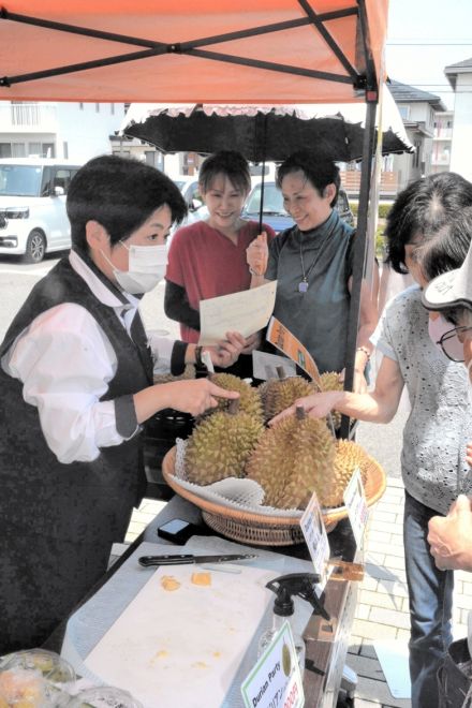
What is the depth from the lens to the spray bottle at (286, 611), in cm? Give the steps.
Edge pixels: (313, 573), (302, 673)
Actual size parallel to the image plane ≈ 17.7 cm
Size in the image = √((313 - 302)² + (673 - 573)²) = 101 px
Focal length ≈ 610 px
Depth = focal length × actual size / size in the image = 610 × 17.7 / 101 = 106.9 cm
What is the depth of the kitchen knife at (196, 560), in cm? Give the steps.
Edge pixels: (139, 562), (255, 556)
Actual size parallel to the image plane ≈ 23.4 cm
Size in the image = √((255 - 139)² + (562 - 556)²) = 116 px
Depth = focal length × actual size / size in the image = 610 × 23.4 / 116 = 123.1 cm
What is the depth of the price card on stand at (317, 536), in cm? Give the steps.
Edge pixels: (314, 493), (321, 591)
Actual size parallel to the image plane ≈ 18.9 cm
Size in the image = √((321 - 314)² + (591 - 493)²) = 98 px
Depth = focal length × actual size / size in the image = 610 × 18.9 / 98 = 117.6 cm
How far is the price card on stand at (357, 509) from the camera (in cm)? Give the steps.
Edge pixels: (350, 479), (363, 548)
Actual size parallel to the image plane ≈ 15.2 cm
Size in the image = √((363 - 350)² + (548 - 479)²) = 70 px
Depth = focal length × actual size / size in the image = 610 × 15.2 / 70 = 132.5 cm
